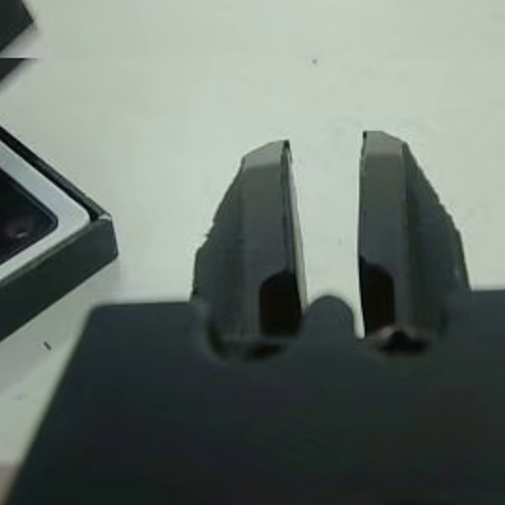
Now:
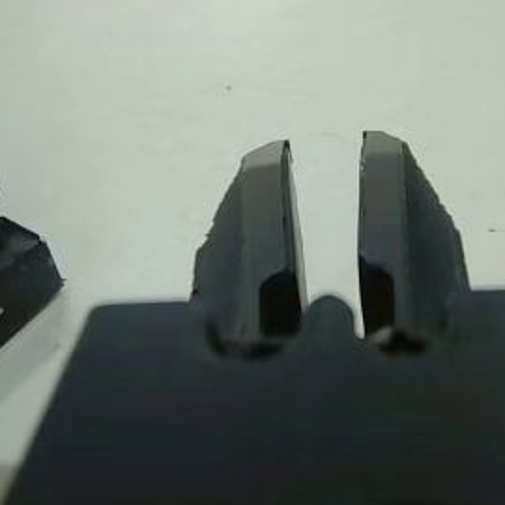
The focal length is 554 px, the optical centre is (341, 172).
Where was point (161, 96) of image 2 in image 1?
[243, 60]
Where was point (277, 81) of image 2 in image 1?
[361, 58]
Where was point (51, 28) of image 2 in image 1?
out of view
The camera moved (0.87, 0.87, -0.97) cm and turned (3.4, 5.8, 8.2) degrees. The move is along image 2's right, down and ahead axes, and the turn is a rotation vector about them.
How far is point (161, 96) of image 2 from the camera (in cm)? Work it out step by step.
In image 1: (243, 60)
Lens distortion: small
Without the rotation = (243, 60) rotated by (-3.4, -5.8, -8.2) degrees = (172, 111)
Parallax in y = 111 - 96 = 15 px
Pixels from centre = 111 - 172 = -61 px
Depth = (focal length · move down - pixels from centre · move ahead) / parallax = (554 · 0.87 - (-61) · (-0.97)) / 15 = (481.98 - 59.17) / 15 = 422.81 / 15 = 28.2 cm
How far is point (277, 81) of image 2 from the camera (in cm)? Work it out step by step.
In image 1: (361, 58)
Lens distortion: small
Without the rotation = (361, 58) rotated by (-3.4, -5.8, -8.2) degrees = (291, 94)
Parallax in x = 291 - 277 = 14 px
Pixels from centre = 291 - 341 = -50 px
Depth = (focal length · move right - pixels from centre · move ahead) / parallax = (554 · 0.87 - (-50) · (-0.97)) / 14 = (481.98 - 48.5) / 14 = 433.48 / 14 = 31.0 cm
